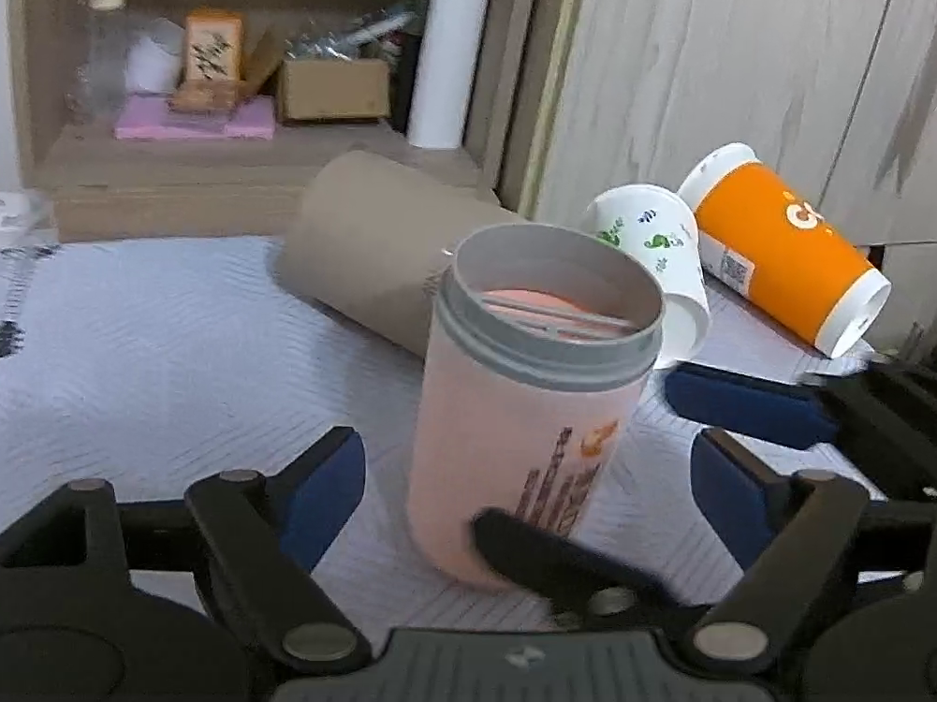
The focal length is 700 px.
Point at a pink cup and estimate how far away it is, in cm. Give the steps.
Position in the image: (524, 410)
Endpoints: (425, 374), (619, 439)
Apparent span = √((619 - 425)² + (439 - 374)²) = 205 px
Real span ≈ 5.4 cm
Depth = focal length · real span / apparent span = 700 · 5.4 / 205 = 18.4 cm
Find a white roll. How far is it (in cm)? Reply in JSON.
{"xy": [457, 5], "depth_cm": 66.9}
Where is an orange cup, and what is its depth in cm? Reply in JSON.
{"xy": [764, 241], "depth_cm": 39.8}
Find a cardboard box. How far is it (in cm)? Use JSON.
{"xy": [316, 89], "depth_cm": 71.1}
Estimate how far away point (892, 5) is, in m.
0.68
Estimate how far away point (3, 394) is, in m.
0.23
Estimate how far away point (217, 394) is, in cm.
27.0
